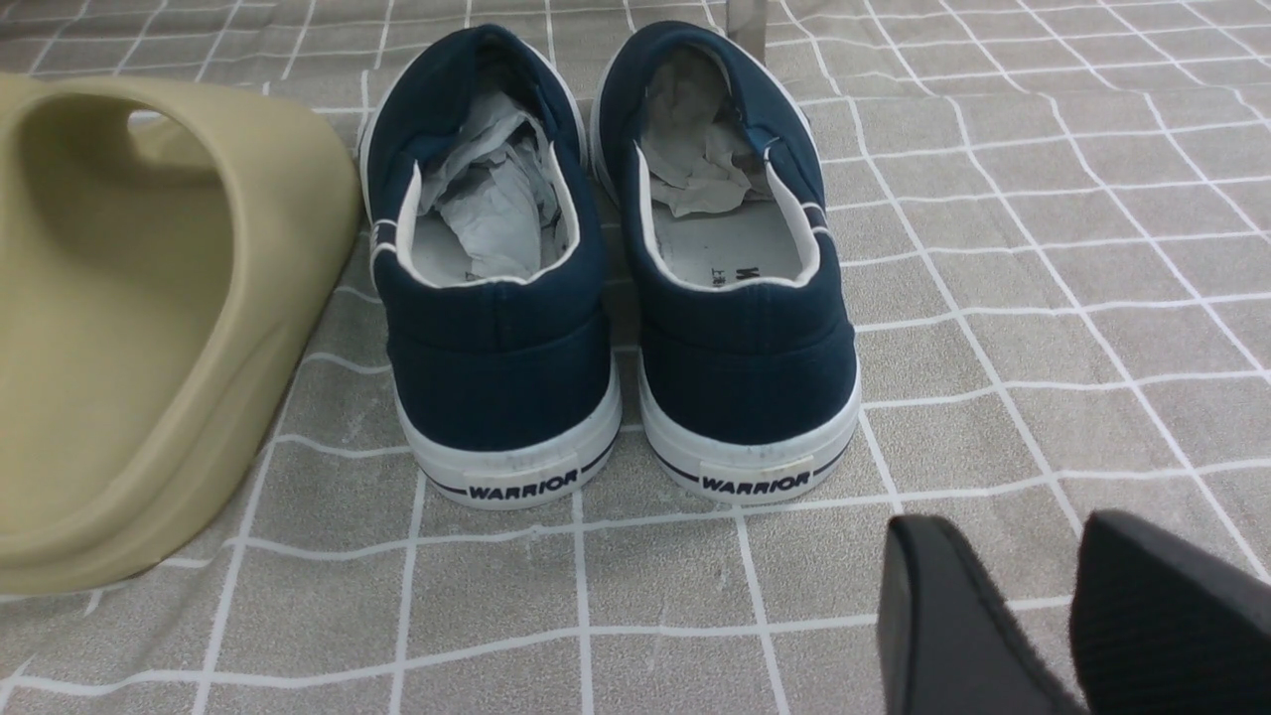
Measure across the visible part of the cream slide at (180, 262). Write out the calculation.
Real span ≈ 14.6 cm
Endpoints: (180, 82), (180, 545)
Span in pixels = 545 - 82 = 463 px
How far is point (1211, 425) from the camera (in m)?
0.30
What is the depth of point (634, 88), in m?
0.31
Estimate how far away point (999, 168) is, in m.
0.43
